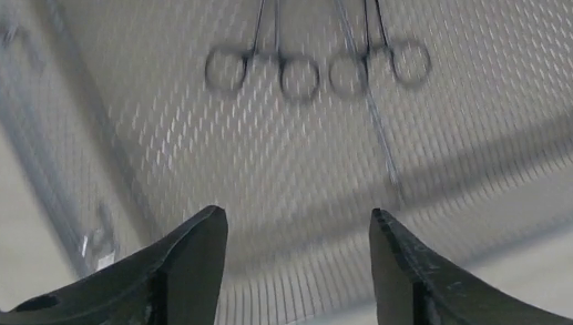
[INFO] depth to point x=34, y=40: 26 cm
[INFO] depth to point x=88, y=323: 6 cm
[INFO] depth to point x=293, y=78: 28 cm
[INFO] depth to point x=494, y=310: 7 cm
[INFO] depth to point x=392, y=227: 12 cm
